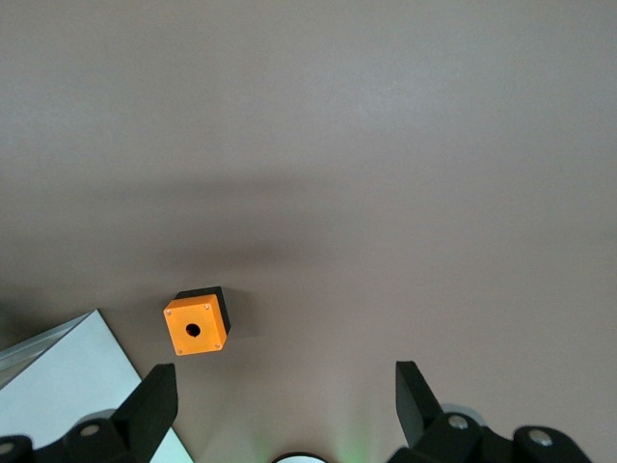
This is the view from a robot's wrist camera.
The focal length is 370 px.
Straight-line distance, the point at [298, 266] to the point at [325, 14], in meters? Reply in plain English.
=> The distance separating the point at [298, 266] and the point at [325, 14] is roughly 0.352 metres.
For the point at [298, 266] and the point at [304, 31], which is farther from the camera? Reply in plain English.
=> Of the two, the point at [298, 266] and the point at [304, 31], the farther is the point at [298, 266].
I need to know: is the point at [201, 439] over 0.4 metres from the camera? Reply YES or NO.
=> YES
